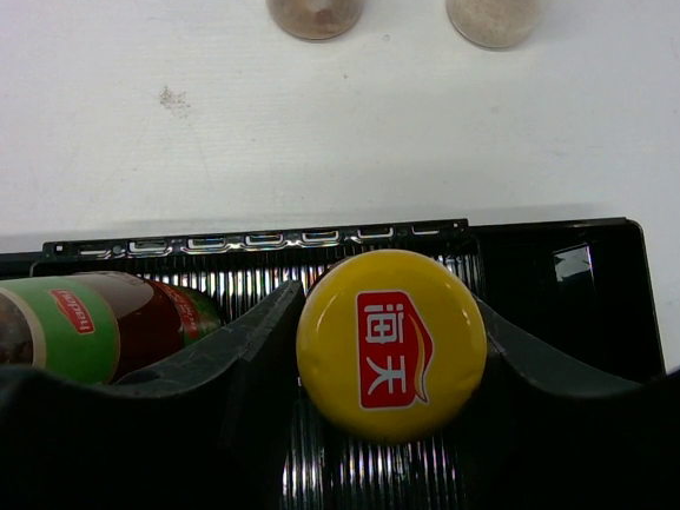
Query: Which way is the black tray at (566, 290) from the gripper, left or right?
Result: Relative to my fingers, the black tray at (566, 290) is on my right.
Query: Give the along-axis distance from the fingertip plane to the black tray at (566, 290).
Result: The fingertips would come level with the black tray at (566, 290) after a forward move of 72 mm.
